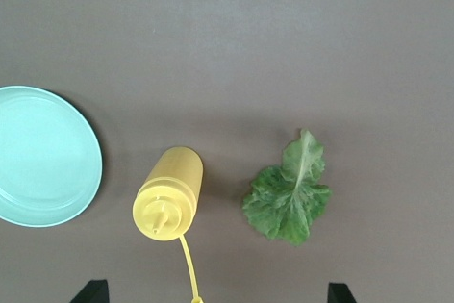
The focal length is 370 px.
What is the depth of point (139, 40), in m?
0.49
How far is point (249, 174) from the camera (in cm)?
54.2
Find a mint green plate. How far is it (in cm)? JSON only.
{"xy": [27, 151], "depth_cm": 52.1}
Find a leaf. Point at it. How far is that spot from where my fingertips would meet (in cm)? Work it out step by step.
Where the fingertips would meet: at (222, 290), depth: about 16.4 cm
Leaf: at (286, 199), depth: about 53.2 cm
Ahead = object depth - fingertip depth = 53.2 - 16.4 = 36.8 cm
Right of the fingertips: about 6.7 cm
Down from the fingertips: about 0.3 cm
Total distance = sqrt(ahead^2 + right^2 + down^2) = sqrt(36.8^2 + 6.7^2 + 0.3^2) = 37.4 cm
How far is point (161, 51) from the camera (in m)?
0.49
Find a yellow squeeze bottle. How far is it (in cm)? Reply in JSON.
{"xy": [165, 201], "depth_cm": 36.8}
